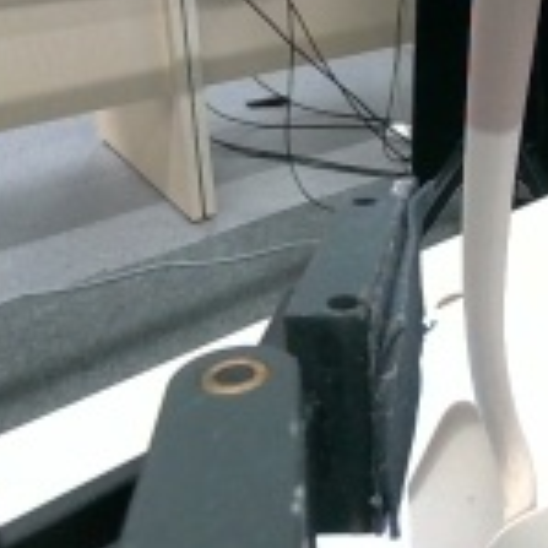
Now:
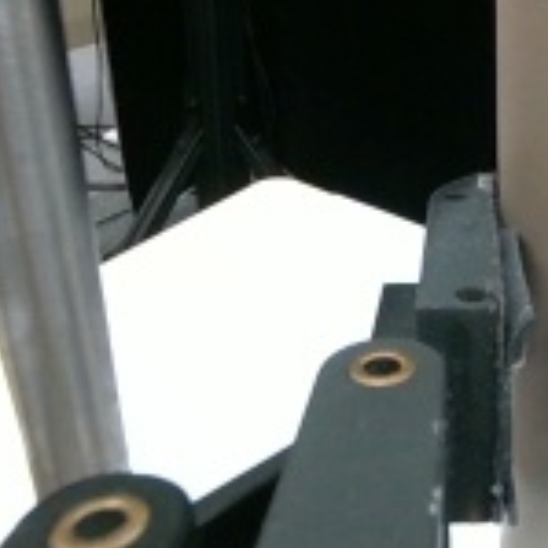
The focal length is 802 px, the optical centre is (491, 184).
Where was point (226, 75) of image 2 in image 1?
hidden
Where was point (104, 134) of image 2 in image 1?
[395, 126]
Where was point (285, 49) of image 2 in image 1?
out of view
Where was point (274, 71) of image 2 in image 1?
out of view
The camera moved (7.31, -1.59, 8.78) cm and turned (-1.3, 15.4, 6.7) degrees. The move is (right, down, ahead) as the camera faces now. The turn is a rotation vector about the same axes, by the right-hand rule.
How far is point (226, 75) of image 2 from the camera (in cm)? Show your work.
Match in image 1: hidden, so can't triangulate
Depth by eye ≈ 146.3 cm
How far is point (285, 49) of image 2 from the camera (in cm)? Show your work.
Match in image 1: out of view, so can't triangulate
Depth by eye ≈ 145.4 cm
